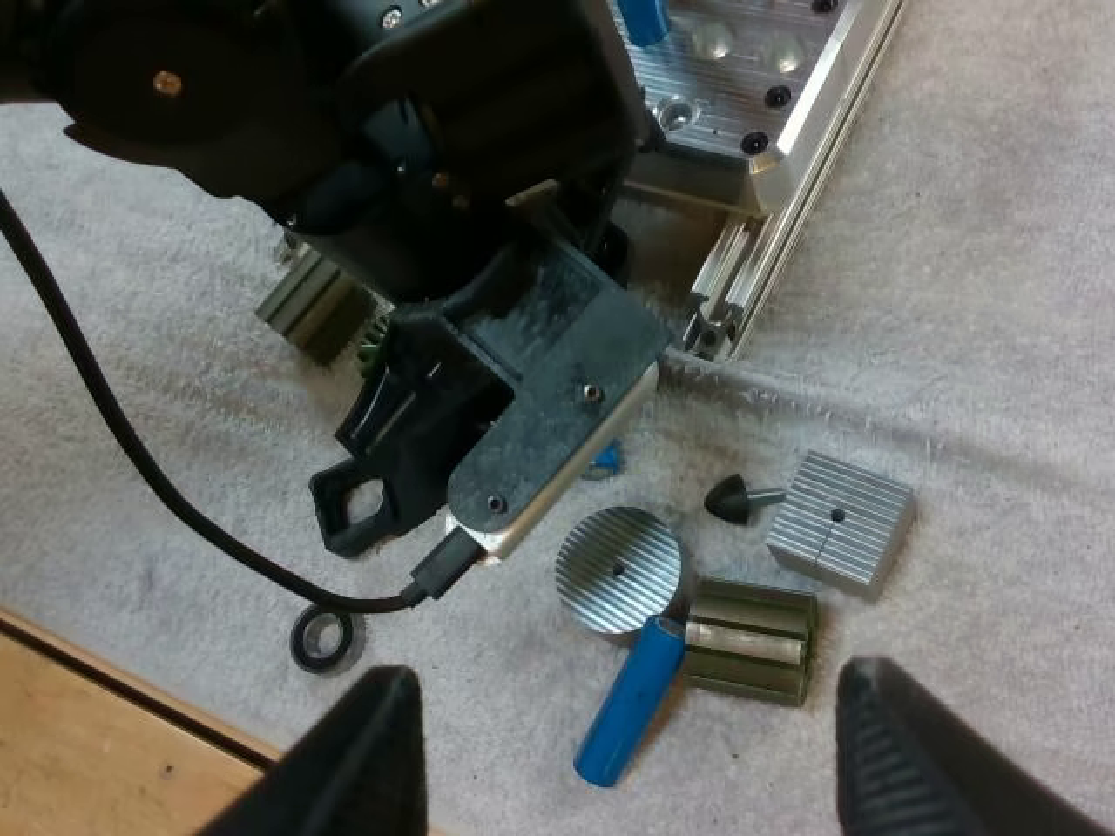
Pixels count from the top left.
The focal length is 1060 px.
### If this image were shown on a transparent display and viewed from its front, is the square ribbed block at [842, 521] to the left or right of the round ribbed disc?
Right.

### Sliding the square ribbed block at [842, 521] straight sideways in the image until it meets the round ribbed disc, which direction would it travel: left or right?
Left.

